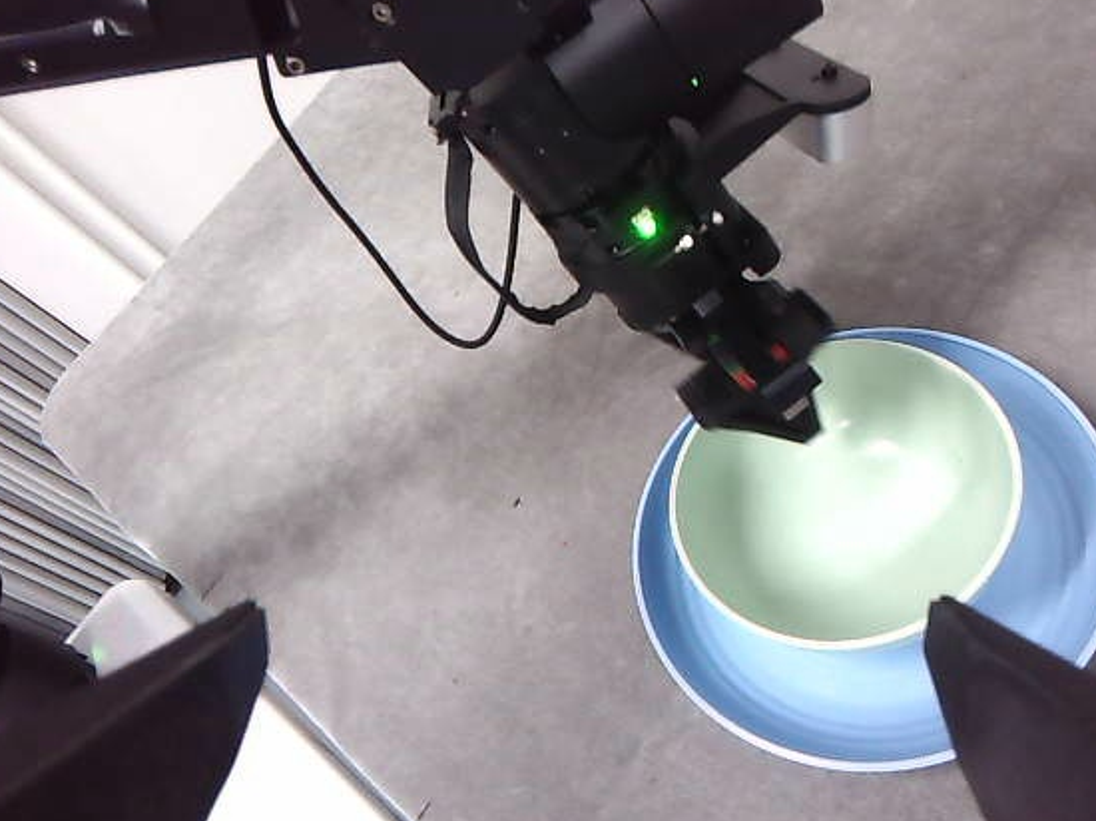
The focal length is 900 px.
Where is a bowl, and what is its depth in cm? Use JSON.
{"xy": [851, 485], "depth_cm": 40.6}
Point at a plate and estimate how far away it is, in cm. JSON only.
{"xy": [1067, 594], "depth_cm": 34.5}
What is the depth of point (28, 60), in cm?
23.2
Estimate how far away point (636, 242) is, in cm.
28.9
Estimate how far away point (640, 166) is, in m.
0.277
